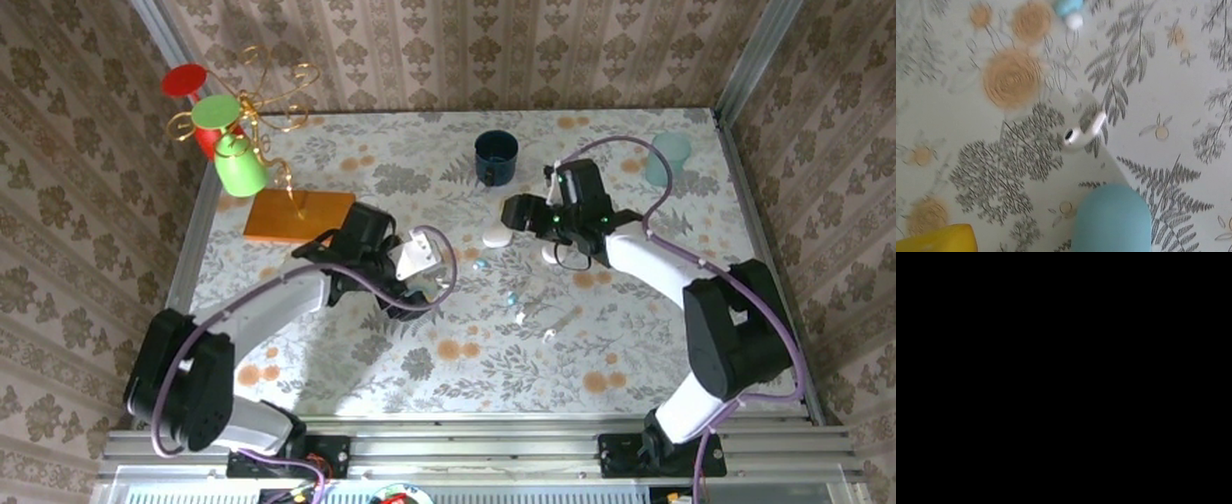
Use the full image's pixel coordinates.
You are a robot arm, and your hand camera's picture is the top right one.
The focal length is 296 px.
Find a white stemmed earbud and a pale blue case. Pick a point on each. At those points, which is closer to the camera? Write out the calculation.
White stemmed earbud: at (1080, 132), depth ≈ 17.8 cm
Pale blue case: at (1111, 243), depth ≈ 14.5 cm
Compare the depths: 14.5 < 17.8
Answer: pale blue case
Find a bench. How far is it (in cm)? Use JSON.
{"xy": [946, 137], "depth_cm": 19.5}
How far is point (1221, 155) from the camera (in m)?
0.173
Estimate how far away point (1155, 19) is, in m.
0.192
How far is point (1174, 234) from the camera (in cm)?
16.9
